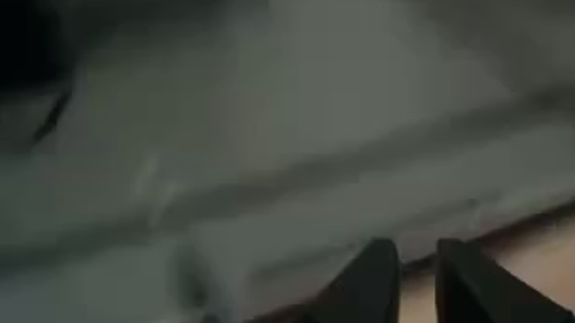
Question: What distance separates the surface at (379,91) from the surface at (541,208)? A rough figure will do.
Answer: ~139 cm

Question: How far off is the surface at (142,169) from the surface at (301,84)? A rough figure will do.
Answer: ~57 cm

Question: Where along the depth axis is the surface at (74,208), counting from the camera? A rough figure will do.
Answer: ~138 cm

Question: how far away is the surface at (390,184) from the surface at (67,159)
A rough figure will do.
Answer: ~79 cm

Question: Range to the surface at (379,91)? A rough figure will do.
Answer: ~187 cm

Question: Relative to the surface at (541,208), how far back does the surface at (301,84) sit? A rough figure will do.
Answer: ~134 cm

